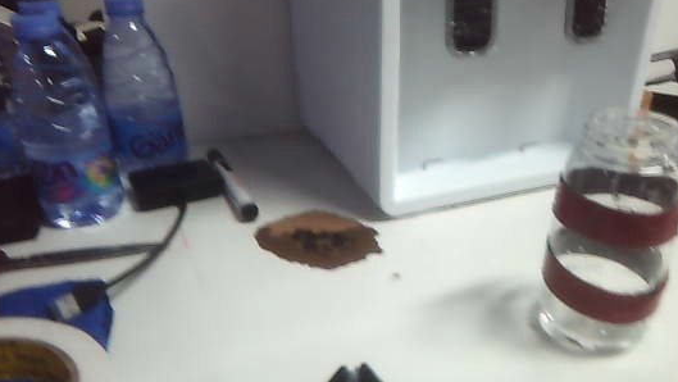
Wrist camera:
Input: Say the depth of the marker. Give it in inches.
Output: 19.7 inches.
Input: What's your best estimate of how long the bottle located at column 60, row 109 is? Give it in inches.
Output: 6.6 inches.
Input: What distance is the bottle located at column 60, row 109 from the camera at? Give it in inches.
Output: 18.3 inches.
